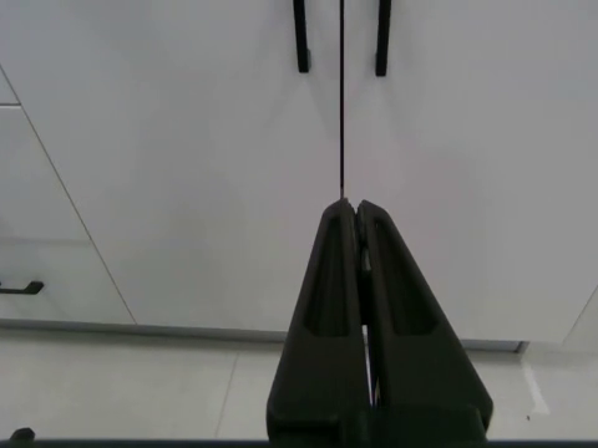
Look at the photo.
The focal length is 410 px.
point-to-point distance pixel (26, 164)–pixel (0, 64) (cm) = 13
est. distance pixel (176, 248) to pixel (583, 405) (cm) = 74
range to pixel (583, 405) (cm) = 67
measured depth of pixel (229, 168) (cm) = 52
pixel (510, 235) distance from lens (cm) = 53
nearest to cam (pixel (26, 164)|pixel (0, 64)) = pixel (0, 64)
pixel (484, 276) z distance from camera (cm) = 58
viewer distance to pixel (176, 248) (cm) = 63
